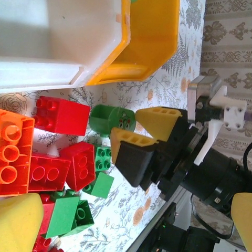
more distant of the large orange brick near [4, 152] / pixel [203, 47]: Pixel [203, 47].
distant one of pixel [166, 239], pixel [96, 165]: Pixel [166, 239].
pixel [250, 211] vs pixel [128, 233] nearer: Pixel [250, 211].
